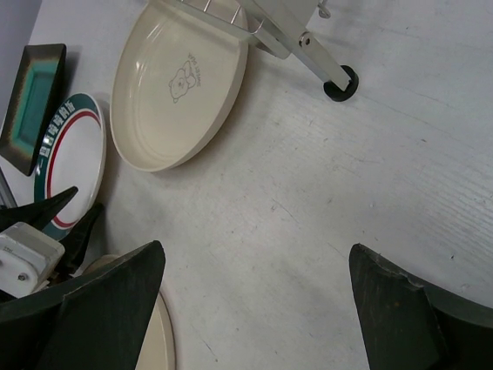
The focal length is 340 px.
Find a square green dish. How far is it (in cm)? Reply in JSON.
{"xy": [38, 82], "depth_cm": 59.0}
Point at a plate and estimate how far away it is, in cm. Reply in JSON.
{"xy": [181, 67], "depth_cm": 34.8}
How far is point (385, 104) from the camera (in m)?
0.22
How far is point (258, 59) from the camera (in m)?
0.29
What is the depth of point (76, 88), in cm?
51.6
